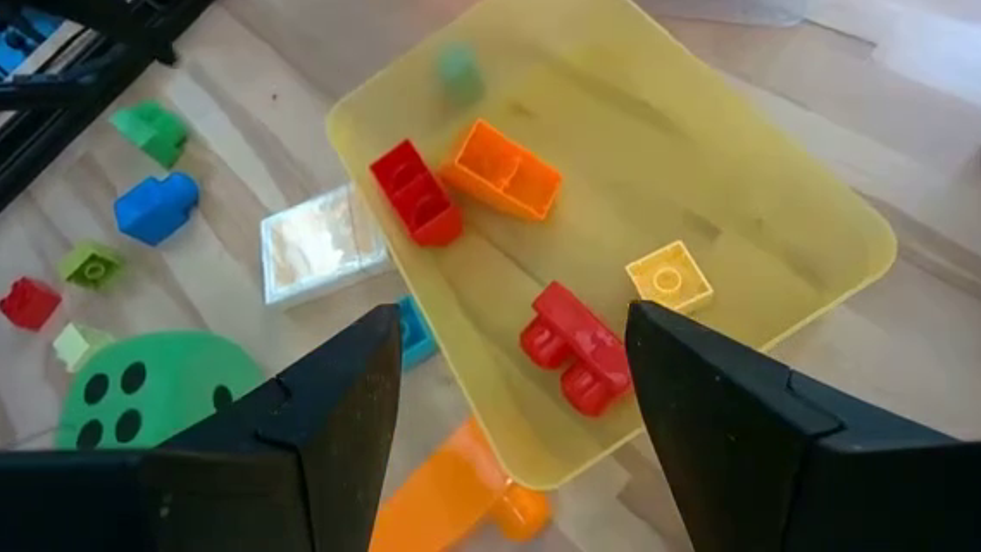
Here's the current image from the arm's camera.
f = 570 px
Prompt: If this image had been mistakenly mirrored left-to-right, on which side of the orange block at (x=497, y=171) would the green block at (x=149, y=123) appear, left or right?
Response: right

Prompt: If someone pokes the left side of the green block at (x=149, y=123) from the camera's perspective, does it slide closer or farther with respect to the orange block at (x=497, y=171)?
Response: closer

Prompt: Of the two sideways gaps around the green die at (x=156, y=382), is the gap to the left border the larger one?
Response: no

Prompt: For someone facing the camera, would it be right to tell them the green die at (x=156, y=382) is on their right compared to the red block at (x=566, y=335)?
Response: yes

